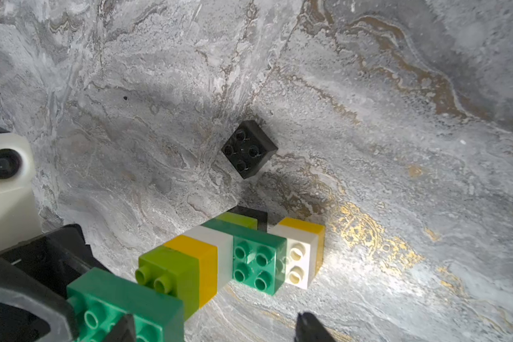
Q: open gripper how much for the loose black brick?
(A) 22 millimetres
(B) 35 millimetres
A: (B)
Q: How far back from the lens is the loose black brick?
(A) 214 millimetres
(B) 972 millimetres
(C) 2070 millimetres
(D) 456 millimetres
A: (A)
